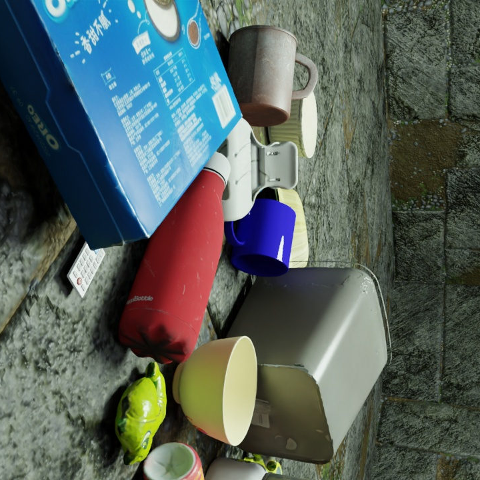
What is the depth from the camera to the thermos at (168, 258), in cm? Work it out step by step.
Opposite edges: (217, 152), (156, 361)
True size across the view ≈ 21.9 cm
Apparent size = sqrt((217 - 156)^2 + (361 - 152)^2) = 218 px
Focal length ≈ 610 px
Distance = focal length * true size / apparent size = 610 * 21.9 / 218 = 61.3 cm
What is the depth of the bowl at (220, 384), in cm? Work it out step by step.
Opposite edges: (232, 337), (232, 445)
True size across the view ≈ 12.2 cm
Apparent size = 445 - 337 = 108 px
Distance = focal length * true size / apparent size = 610 * 12.2 / 108 = 68.9 cm
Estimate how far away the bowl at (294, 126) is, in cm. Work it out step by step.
Opposite edges: (310, 93), (310, 158)
True size across the view ≈ 10.8 cm
Apparent size = 158 - 93 = 65 px
Distance = focal length * true size / apparent size = 610 * 10.8 / 65 = 101.4 cm
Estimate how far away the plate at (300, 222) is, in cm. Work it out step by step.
Opposite edges: (288, 189), (301, 267)
True size across the view ≈ 12.9 cm
Apparent size = sqrt((301 - 288)^2 + (267 - 189)^2) = 79 px
Distance = focal length * true size / apparent size = 610 * 12.9 / 79 = 99.6 cm
